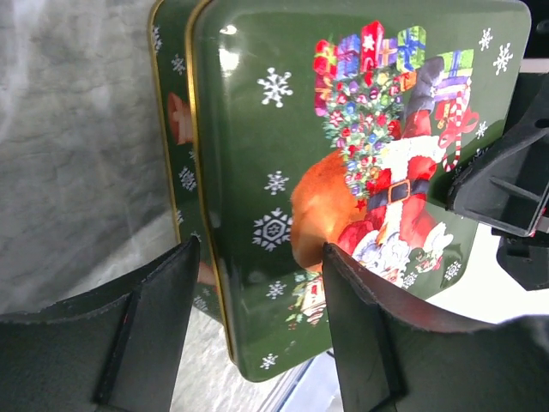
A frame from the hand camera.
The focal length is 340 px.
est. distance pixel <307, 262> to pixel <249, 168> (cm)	5.5
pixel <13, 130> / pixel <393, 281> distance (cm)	18.6
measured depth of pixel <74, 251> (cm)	13.2
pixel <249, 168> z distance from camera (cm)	11.7
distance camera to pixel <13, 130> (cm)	10.1
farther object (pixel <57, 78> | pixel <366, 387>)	pixel <57, 78>
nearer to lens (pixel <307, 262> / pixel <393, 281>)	pixel <307, 262>
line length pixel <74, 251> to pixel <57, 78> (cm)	6.4
